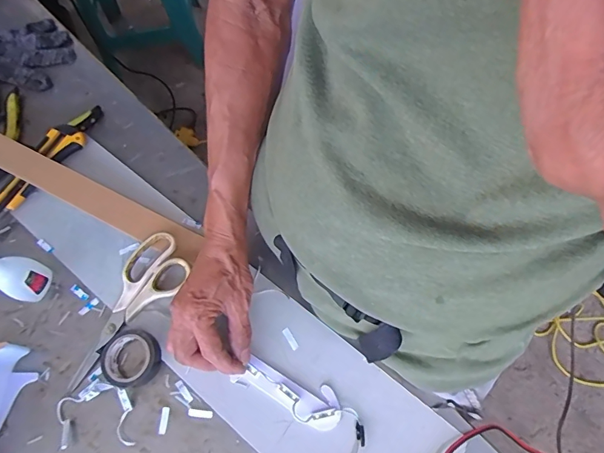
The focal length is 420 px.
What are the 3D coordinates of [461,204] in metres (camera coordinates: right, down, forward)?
(0.094, -0.013, 0.248)

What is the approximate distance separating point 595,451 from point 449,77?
4.054ft

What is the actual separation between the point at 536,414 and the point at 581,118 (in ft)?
4.195

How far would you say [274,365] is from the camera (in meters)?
0.448

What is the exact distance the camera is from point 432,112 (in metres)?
0.233

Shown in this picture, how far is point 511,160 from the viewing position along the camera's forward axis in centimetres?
22.8

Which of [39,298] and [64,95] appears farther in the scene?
[64,95]

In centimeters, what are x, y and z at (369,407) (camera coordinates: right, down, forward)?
(6.8, 18.3, 42.9)

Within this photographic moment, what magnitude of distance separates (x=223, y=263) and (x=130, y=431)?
19.9cm

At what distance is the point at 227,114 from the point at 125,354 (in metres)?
0.283

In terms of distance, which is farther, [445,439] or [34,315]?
[34,315]

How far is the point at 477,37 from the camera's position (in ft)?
0.638

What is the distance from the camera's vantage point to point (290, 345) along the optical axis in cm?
45.9

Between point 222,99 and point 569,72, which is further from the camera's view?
point 222,99

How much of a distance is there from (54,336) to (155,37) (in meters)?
1.372

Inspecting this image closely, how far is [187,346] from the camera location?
420 mm

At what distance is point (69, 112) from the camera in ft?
1.969

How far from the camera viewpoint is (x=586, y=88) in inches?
2.81

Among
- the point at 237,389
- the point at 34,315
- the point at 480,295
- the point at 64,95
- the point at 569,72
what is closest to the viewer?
the point at 569,72

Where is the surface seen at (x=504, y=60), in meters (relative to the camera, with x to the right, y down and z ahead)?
(0.095, -0.078, 0.197)

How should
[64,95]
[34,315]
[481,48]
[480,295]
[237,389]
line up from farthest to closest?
[64,95], [34,315], [237,389], [480,295], [481,48]

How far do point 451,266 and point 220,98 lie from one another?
0.871ft

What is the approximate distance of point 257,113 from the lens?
1.374 feet
